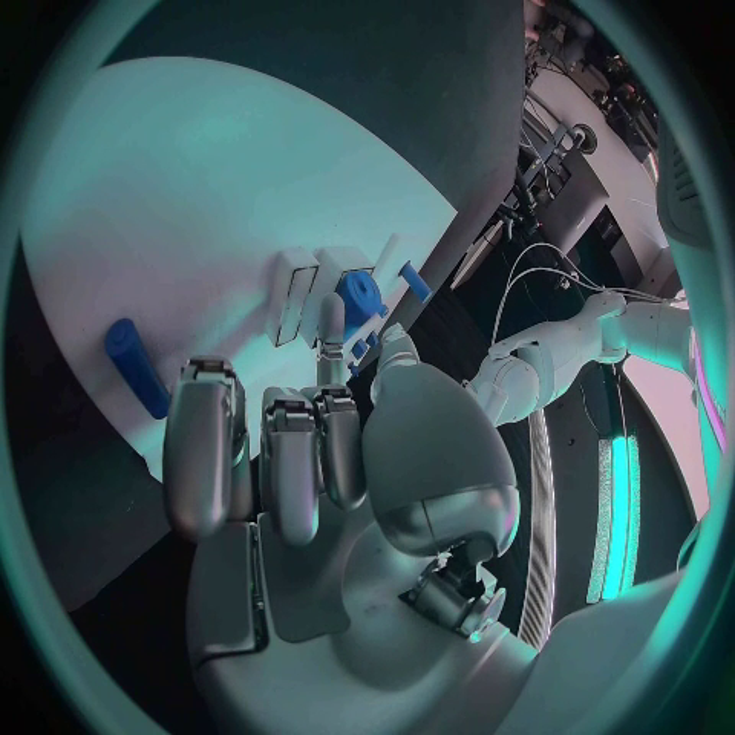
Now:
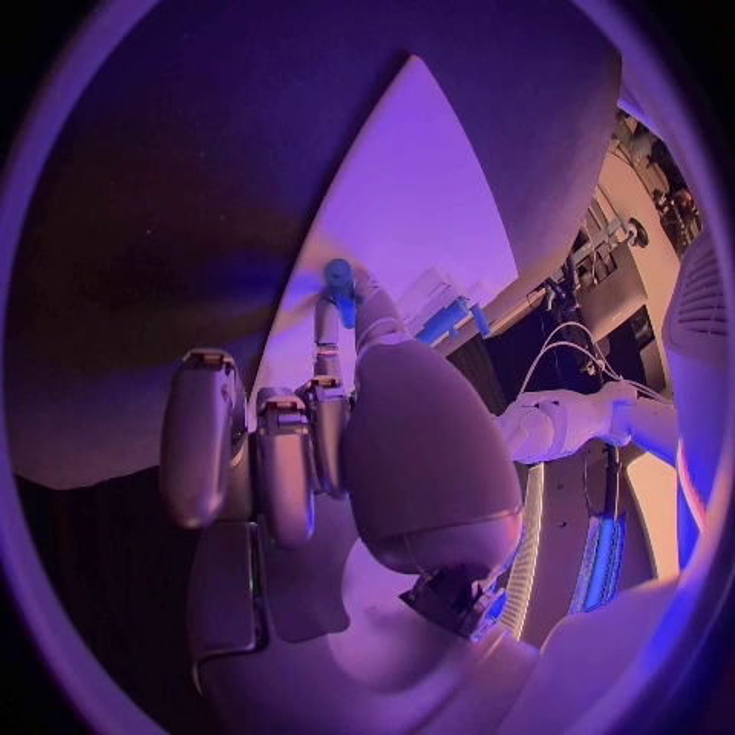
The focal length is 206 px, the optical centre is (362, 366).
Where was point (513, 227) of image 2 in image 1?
[409, 141]
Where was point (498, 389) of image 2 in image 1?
[477, 333]
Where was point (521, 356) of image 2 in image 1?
[492, 294]
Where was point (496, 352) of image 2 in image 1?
[467, 299]
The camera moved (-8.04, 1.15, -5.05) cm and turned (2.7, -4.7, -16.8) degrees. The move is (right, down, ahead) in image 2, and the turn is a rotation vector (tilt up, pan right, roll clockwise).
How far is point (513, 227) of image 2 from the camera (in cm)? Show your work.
Match in image 1: (409, 141)
Lens distortion: too large to triangulate
Depth by eye ≈ 15.8 cm
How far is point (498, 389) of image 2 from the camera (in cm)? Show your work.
Match in image 1: (477, 333)
Lens distortion: too large to triangulate
Depth by eye ≈ 237.6 cm
